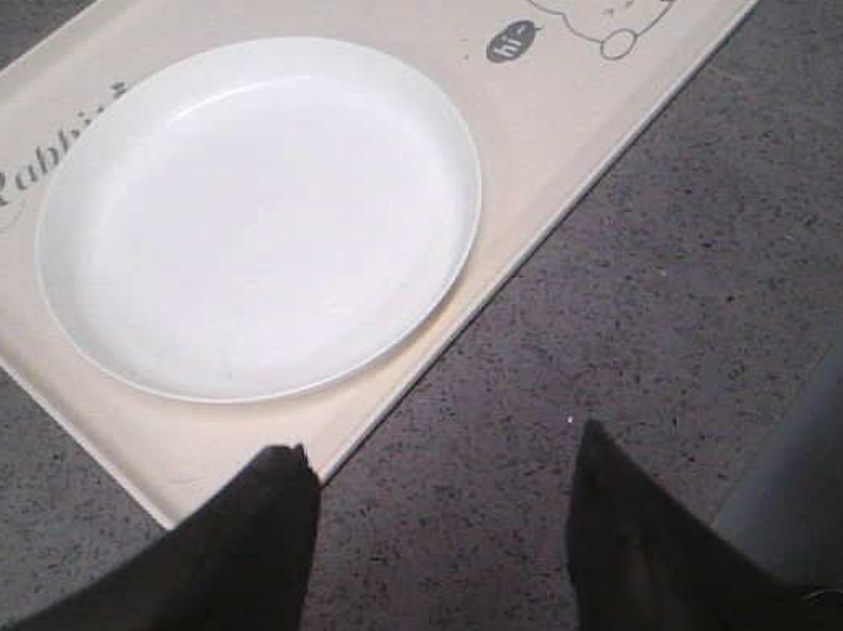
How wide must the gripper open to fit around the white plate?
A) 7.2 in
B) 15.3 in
A) 7.2 in
